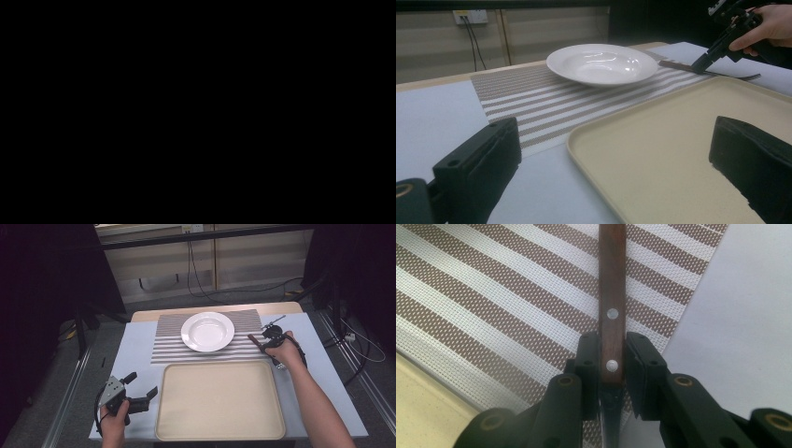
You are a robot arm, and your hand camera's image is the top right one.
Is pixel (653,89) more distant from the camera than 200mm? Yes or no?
Yes

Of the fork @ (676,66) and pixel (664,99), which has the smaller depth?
pixel (664,99)

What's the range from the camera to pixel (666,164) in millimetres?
221

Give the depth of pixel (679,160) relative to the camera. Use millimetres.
227

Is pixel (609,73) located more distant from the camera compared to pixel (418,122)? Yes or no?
Yes

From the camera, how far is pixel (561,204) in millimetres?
181

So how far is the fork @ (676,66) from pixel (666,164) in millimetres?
328

